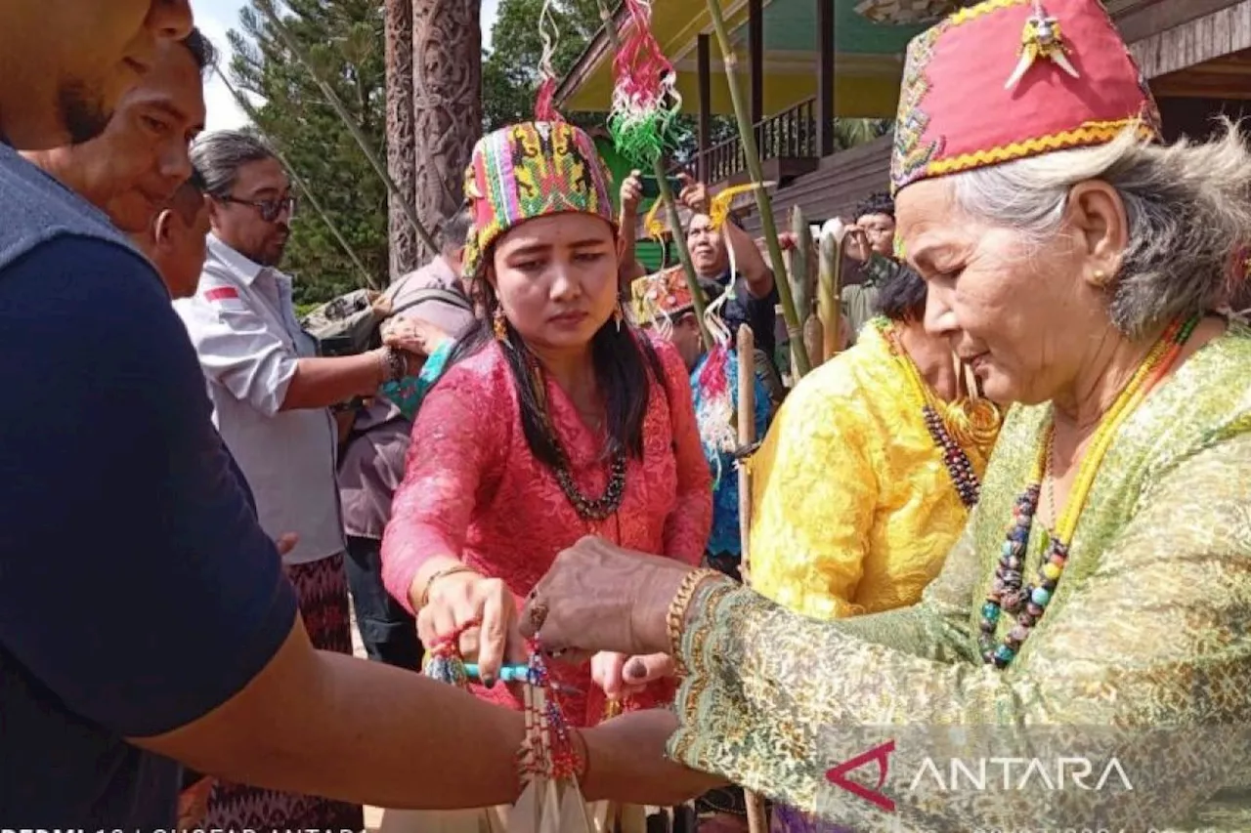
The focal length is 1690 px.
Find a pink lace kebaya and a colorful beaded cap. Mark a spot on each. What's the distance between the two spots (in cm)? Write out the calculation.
Pink lace kebaya: at (530, 504), depth ≈ 216.9 cm
Colorful beaded cap: at (531, 182), depth ≈ 220.3 cm
Difference in the image plane ≈ 41.9 cm
Depth difference = 220.3 - 216.9 = 3.4 cm
Straight-line distance = √(difference in the image plane² + depth difference²) = √(41.9² + 3.4²) = 42.0 cm
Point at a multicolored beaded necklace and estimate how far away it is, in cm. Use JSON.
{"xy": [1066, 523], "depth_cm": 167.2}
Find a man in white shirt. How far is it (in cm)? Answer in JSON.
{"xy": [276, 387], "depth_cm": 267.5}
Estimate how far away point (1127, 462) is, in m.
1.609
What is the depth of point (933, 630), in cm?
187.9
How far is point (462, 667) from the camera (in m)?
1.841
